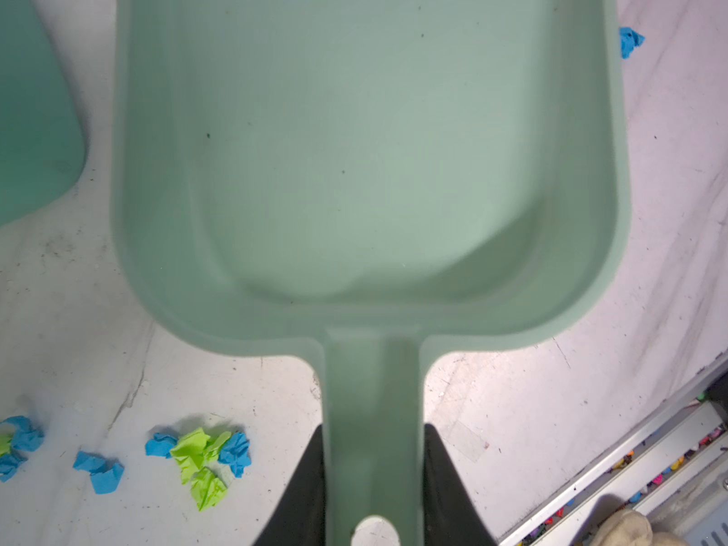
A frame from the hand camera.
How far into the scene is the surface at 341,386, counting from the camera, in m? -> roughly 0.078 metres
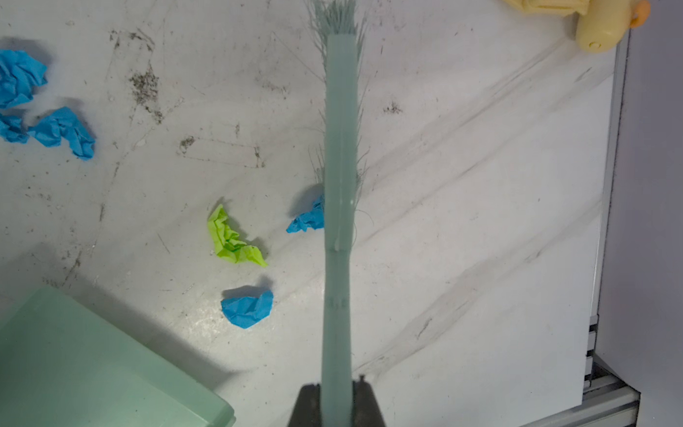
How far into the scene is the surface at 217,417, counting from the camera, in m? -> roughly 0.230 metres
